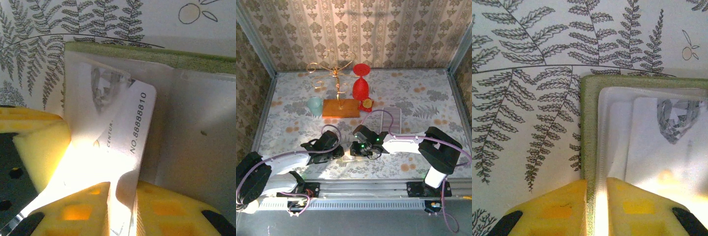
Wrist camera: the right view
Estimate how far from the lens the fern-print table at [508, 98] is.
2.9 in
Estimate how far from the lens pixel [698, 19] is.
4.5 in
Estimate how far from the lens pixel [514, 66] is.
2.9 in
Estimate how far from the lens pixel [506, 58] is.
2.8 in
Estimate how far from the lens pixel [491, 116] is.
2.9 in
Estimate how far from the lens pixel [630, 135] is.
3.6 in
